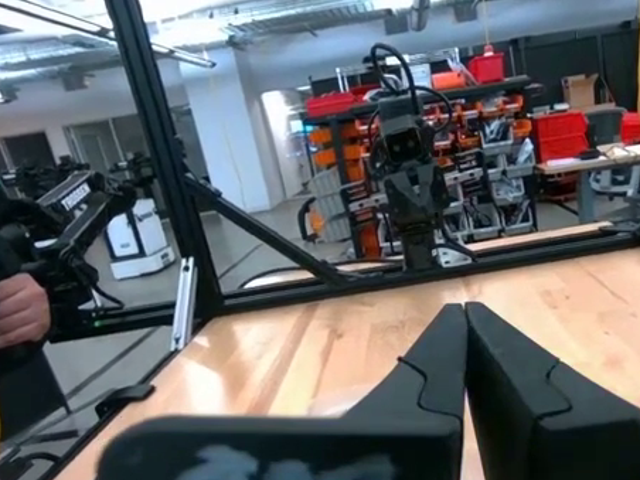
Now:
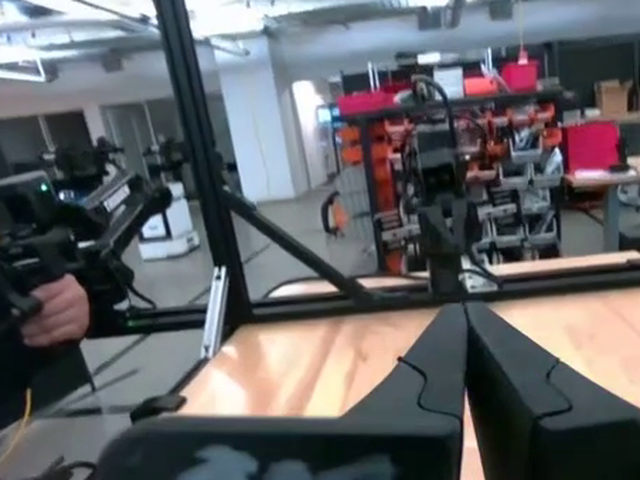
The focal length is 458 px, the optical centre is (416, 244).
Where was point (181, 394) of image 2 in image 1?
[151, 383]
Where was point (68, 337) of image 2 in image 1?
[27, 339]
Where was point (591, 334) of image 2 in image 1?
[566, 296]
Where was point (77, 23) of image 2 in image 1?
[32, 40]
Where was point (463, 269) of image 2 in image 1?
[436, 244]
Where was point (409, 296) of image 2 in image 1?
[384, 275]
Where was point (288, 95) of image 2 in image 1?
[257, 105]
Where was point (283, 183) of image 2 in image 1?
[259, 194]
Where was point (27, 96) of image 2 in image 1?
out of view
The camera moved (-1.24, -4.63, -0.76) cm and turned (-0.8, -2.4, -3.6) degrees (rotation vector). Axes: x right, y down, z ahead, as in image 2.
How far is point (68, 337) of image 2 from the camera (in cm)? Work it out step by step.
In image 1: (27, 339)
Lens distortion: small
With the camera's turn undone = (27, 339) rotated by (0.8, 2.4, 3.6) degrees = (55, 306)
Disparity in y = 306 − 337 = -31 px
Pixels from centre = 306 − 244 = 62 px
Depth = (focal length × move down − pixels from centre × move ahead) ÷ disparity = (458 × (-4.63) − 62 × (-0.76)) ÷ (-31) = (-2120.54 − (-47.12)) ÷ (-31) = -2073.42 ÷ (-31) = 66.9 cm
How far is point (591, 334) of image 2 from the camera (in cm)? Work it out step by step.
In image 1: (566, 296)
Lens distortion: small
With the camera's turn undone = (566, 296) rotated by (0.8, 2.4, 3.6) degrees = (584, 300)
Disparity in y = 300 − 334 = -34 px
Pixels from centre = 300 − 244 = 56 px
Depth = (focal length × move down − pixels from centre × move ahead) ÷ disparity = (458 × (-4.63) − 56 × (-0.76)) ÷ (-34) = (-2120.54 − (-42.56)) ÷ (-34) = -2077.98 ÷ (-34) = 61.1 cm
